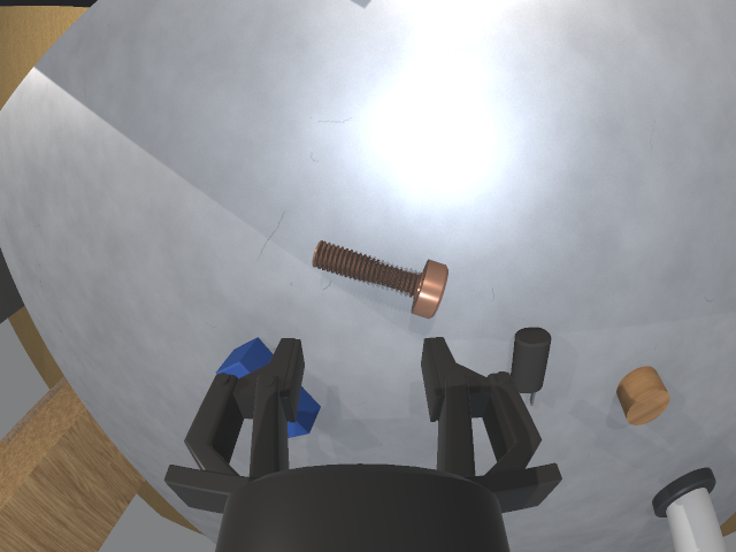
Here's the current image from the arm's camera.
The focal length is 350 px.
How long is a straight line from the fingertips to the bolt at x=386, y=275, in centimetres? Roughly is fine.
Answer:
I estimate 6cm.
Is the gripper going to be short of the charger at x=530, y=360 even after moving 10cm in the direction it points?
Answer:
no
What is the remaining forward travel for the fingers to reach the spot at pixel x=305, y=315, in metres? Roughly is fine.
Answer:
0.09m.
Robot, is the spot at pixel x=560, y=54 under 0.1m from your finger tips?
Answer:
no
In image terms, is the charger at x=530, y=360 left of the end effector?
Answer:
no
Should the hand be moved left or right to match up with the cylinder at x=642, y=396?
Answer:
Right for the cylinder at x=642, y=396.
